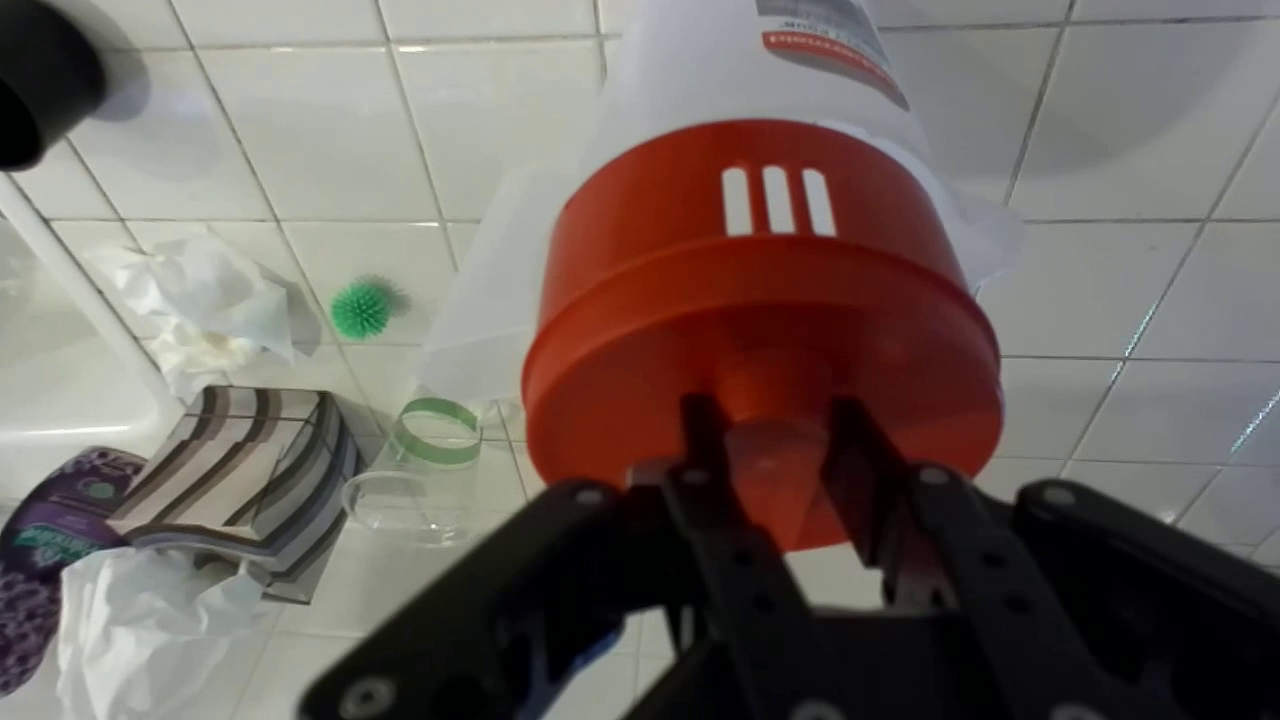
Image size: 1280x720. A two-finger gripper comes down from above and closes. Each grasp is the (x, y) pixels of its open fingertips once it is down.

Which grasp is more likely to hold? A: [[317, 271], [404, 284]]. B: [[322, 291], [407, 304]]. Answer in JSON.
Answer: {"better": "B", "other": "slips"}

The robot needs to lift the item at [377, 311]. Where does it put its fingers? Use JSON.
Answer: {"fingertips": [[326, 280], [405, 320]]}

